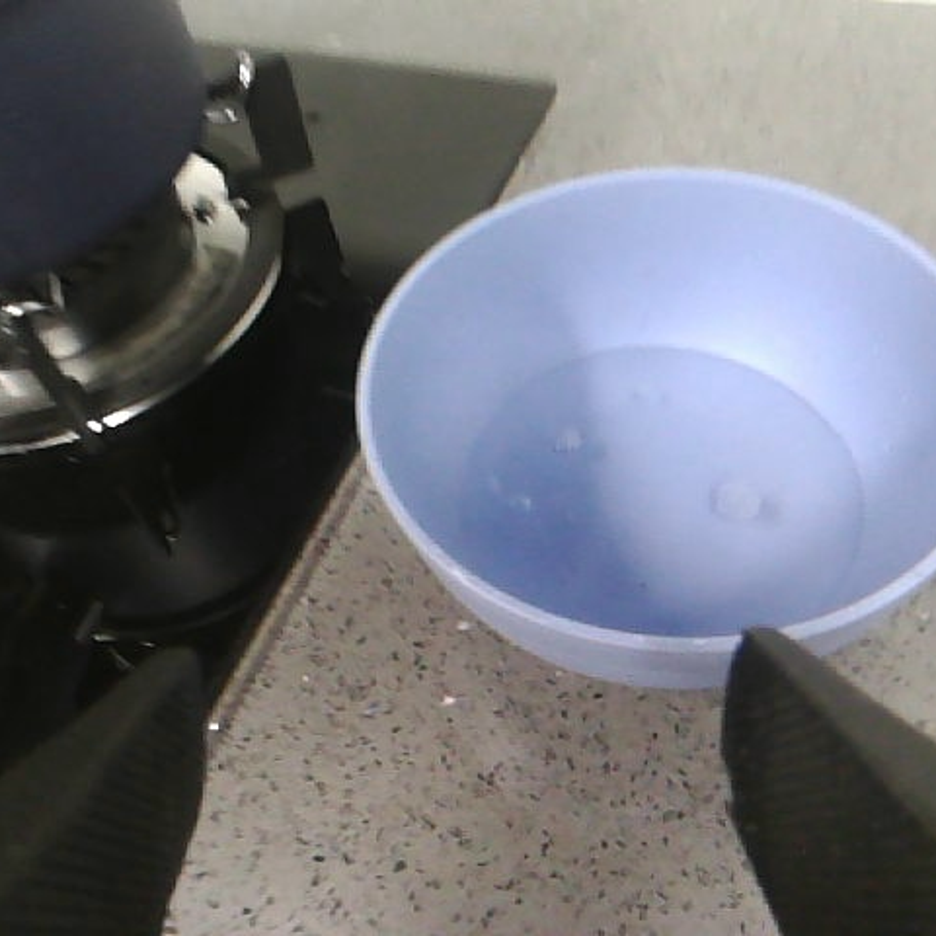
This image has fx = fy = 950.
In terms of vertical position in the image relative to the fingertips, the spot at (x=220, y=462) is further up.
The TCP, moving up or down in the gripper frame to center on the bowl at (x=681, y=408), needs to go 0.02 m down.
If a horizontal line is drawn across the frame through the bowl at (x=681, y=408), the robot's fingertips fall below it.
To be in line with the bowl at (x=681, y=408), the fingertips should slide 0.07 m to the right.
